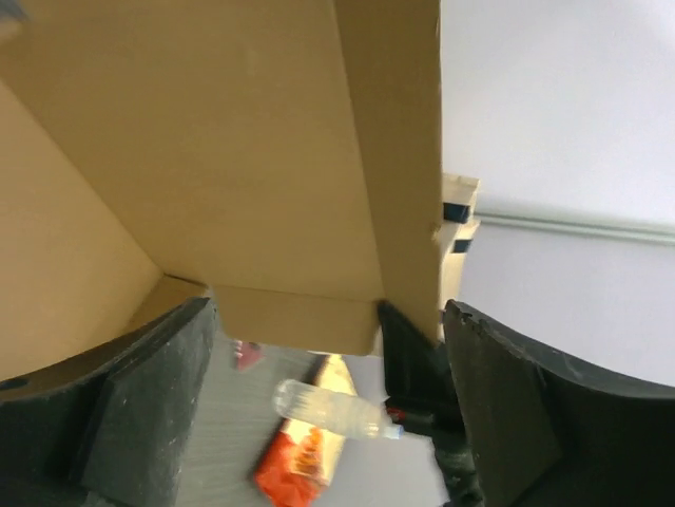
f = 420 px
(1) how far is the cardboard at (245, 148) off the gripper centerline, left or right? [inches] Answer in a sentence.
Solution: The side-to-side move that centers the gripper on the cardboard at (245, 148) is 2.1 inches to the left.
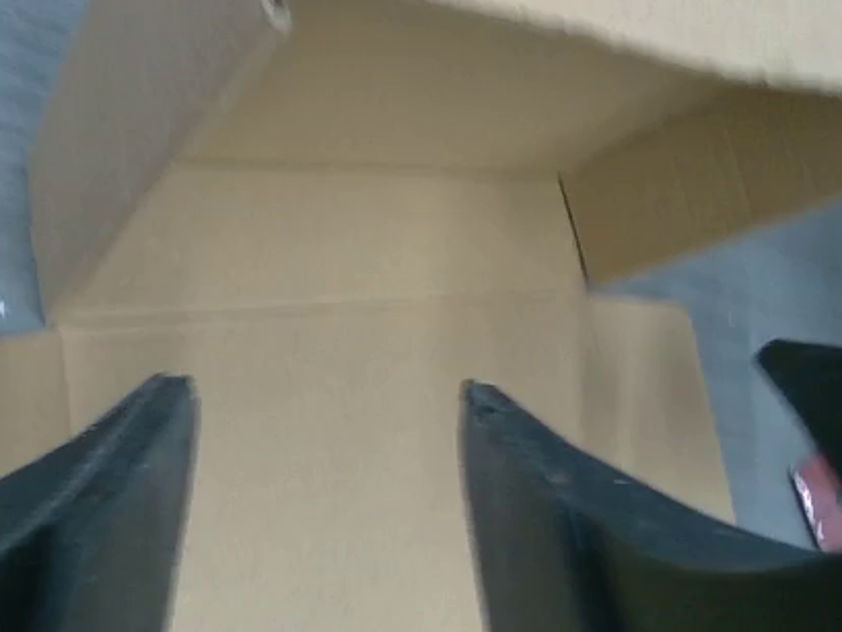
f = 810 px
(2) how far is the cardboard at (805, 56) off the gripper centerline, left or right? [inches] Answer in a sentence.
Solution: The side-to-side move that centers the gripper on the cardboard at (805, 56) is 4.3 inches to the right.
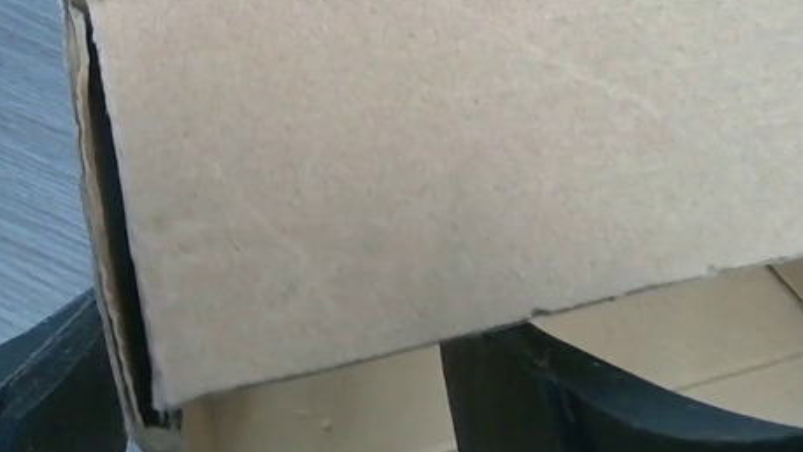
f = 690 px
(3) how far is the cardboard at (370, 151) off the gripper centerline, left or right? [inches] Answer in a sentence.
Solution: The side-to-side move that centers the gripper on the cardboard at (370, 151) is 0.5 inches to the right.
